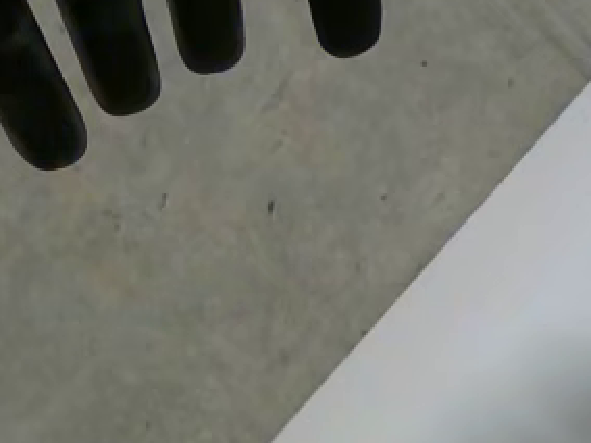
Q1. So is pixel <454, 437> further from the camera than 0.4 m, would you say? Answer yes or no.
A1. no

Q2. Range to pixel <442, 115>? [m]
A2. 0.521

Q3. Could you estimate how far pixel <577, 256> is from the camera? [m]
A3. 0.327

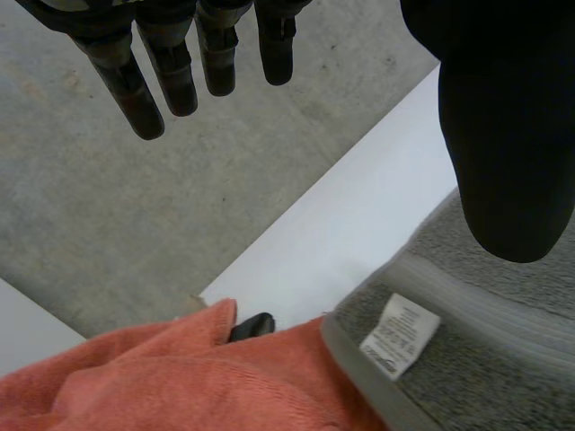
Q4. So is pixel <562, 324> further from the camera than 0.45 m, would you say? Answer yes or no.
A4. no

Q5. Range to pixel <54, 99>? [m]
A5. 0.563

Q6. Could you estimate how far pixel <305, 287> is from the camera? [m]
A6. 0.408

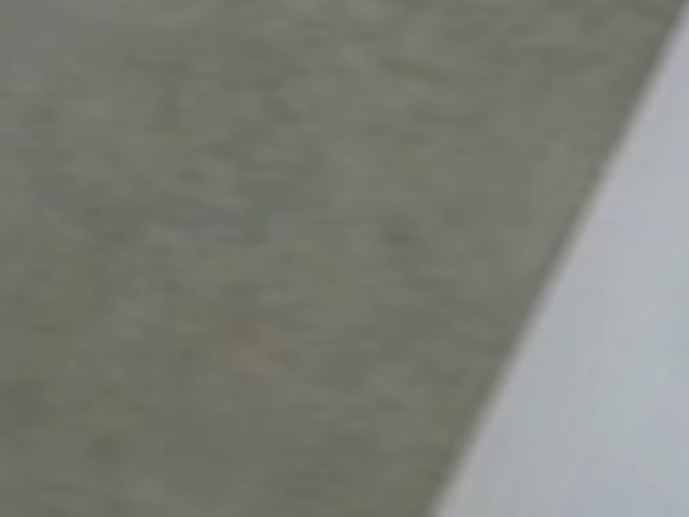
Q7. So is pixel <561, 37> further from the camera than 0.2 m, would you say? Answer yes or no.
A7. yes

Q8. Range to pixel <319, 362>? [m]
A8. 0.607

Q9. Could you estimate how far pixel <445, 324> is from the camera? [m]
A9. 0.605

